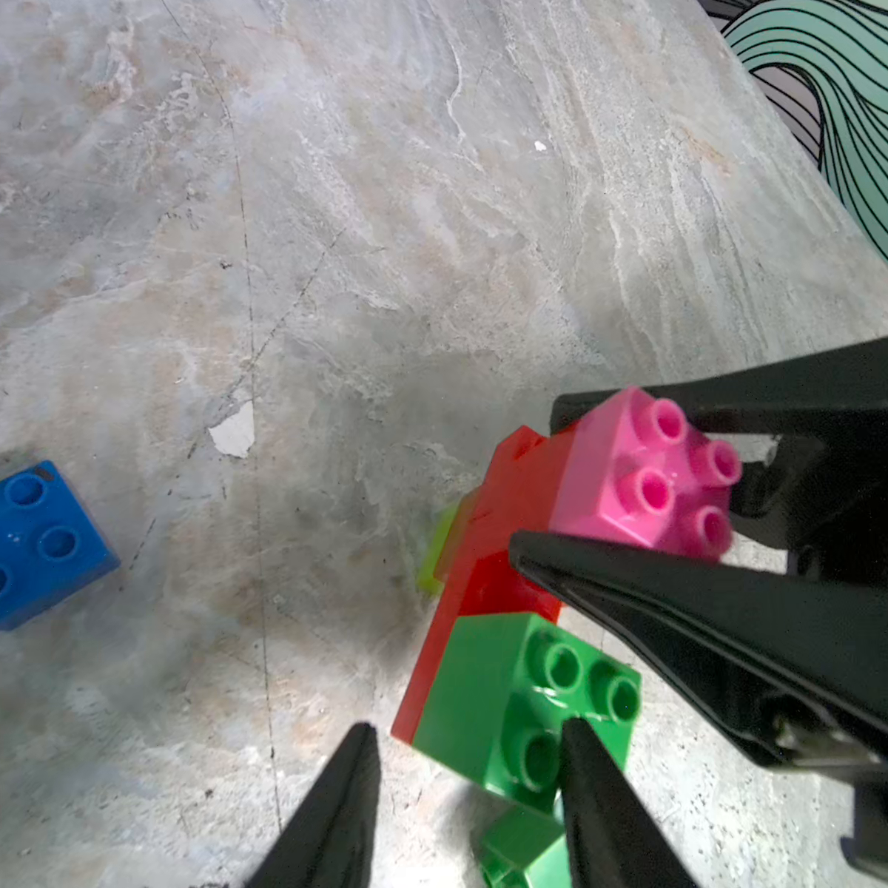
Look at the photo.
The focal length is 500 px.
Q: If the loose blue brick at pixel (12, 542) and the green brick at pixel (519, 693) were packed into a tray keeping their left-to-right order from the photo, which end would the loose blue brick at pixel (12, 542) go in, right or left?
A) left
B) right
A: A
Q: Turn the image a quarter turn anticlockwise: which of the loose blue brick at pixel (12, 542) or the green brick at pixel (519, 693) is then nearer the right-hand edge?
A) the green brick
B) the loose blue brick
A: A
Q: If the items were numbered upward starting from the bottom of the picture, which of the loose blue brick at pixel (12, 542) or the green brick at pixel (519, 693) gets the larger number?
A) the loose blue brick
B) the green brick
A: A
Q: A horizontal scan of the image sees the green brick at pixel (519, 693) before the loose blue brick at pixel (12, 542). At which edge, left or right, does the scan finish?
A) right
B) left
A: B
